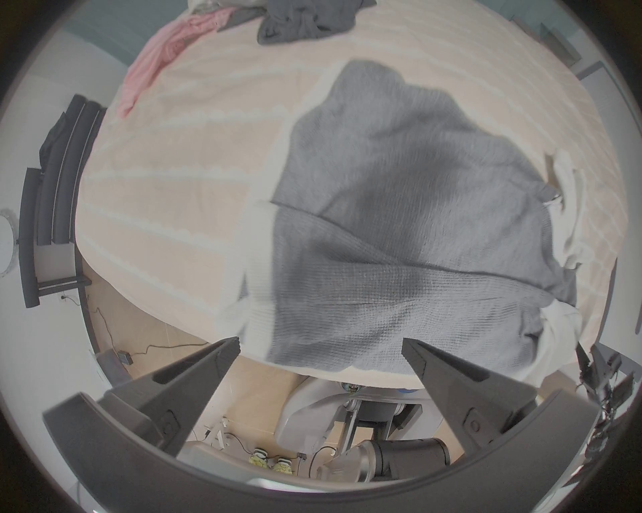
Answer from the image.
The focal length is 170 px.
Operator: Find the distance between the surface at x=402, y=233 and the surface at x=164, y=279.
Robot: Roughly 305 mm.
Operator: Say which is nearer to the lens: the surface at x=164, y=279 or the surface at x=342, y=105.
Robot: The surface at x=342, y=105.
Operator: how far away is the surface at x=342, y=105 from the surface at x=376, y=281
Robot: Roughly 185 mm.
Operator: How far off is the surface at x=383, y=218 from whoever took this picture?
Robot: Roughly 152 mm.
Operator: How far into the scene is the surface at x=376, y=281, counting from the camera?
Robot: Roughly 142 mm.
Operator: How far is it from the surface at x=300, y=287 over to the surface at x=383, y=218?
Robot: Roughly 99 mm.
